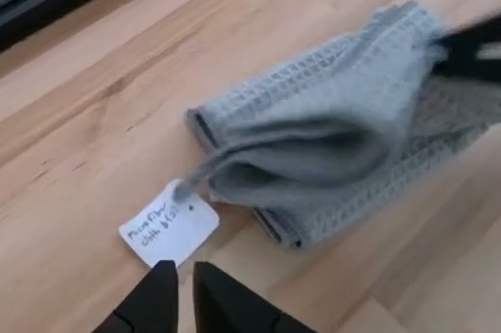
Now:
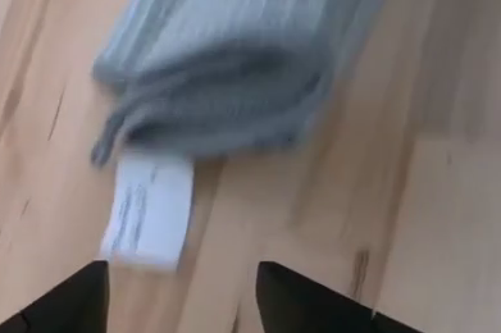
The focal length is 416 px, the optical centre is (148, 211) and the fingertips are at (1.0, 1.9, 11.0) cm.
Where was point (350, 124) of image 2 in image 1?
[335, 262]
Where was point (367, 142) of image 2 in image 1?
[338, 281]
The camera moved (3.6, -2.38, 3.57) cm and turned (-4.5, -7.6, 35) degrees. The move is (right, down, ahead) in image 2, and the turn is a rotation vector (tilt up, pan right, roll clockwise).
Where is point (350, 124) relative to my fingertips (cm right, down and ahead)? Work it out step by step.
Same point in image 1: (335, 262)
Lens distortion: small
With the camera's turn undone = (335, 262) rotated by (4.5, 7.6, -35) degrees = (389, 91)
Disparity in x = 389 - 350 = 39 px
Pixels from centre = 389 - 148 = 241 px
Depth = (focal length * move right - pixels from centre * move ahead) / disparity = (416 * 3.6 - 241 * 3.57) / 39 = (1497.6 - 860.37) / 39 = 637.23 / 39 = 16.3 cm
Right of the camera = (x - centre x) * depth / focal length = (350 - 148) * 16.3 / 416 = 7.9 cm
Down from the camera = (y - centre y) * depth / focal length = (124 - 211) * 16.3 / 416 = -3.4 cm
From the fingertips = (right, down, depth) - fingertips = (7.9, -3.4, 16.3) - (1.0, 1.9, 11.0) = (6.9, -5.3, 5.3) cm
Would the fingertips close on that exact spot? no
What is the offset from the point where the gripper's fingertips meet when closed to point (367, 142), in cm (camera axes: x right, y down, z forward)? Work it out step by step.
Same point in image 1: (338, 281)
Lens distortion: small
With the camera's turn undone = (338, 281) rotated by (4.5, 7.6, -35) degrees = (403, 106)
Disparity in x = 403 - 367 = 36 px
Pixels from centre = 403 - 148 = 255 px
Depth = (focal length * move right - pixels from centre * move ahead) / disparity = (416 * 3.6 - 255 * 3.57) / 36 = (1497.6 - 910.35) / 36 = 587.25 / 36 = 16.3 cm
Right of the camera = (x - centre x) * depth / focal length = (367 - 148) * 16.3 / 416 = 8.6 cm
Down from the camera = (y - centre y) * depth / focal length = (142 - 211) * 16.3 / 416 = -2.7 cm
From the fingertips = (right, down, depth) - fingertips = (8.6, -2.7, 16.3) - (1.0, 1.9, 11.0) = (7.6, -4.6, 5.3) cm
Would the fingertips close on that exact spot? no
